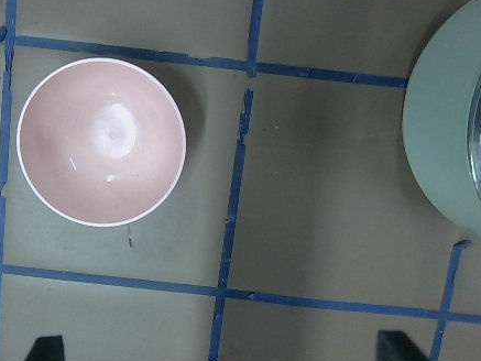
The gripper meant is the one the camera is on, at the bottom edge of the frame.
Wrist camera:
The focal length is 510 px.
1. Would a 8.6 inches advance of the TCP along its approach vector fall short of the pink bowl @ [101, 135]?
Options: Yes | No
Yes
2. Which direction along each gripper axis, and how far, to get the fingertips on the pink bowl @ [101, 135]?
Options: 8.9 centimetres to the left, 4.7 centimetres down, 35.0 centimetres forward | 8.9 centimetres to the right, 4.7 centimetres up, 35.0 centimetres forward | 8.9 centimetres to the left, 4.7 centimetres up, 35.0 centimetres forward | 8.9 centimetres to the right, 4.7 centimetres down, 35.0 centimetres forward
8.9 centimetres to the left, 4.7 centimetres up, 35.0 centimetres forward
